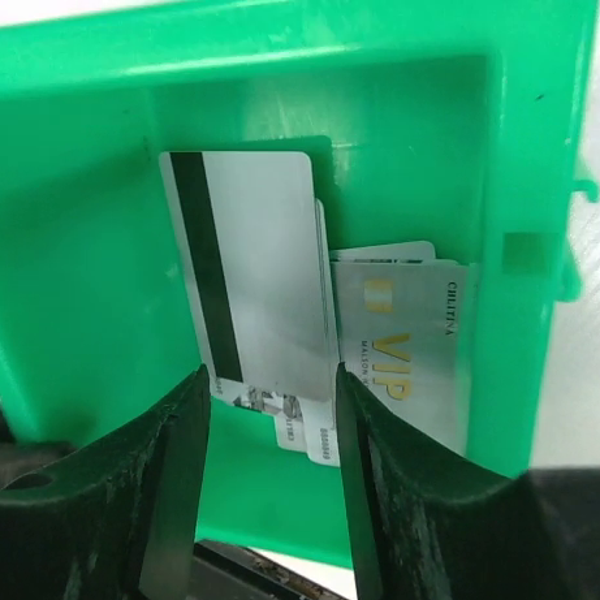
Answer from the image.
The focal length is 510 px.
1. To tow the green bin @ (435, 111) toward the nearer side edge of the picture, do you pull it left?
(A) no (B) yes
A
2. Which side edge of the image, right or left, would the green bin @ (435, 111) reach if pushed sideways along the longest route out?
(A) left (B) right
A
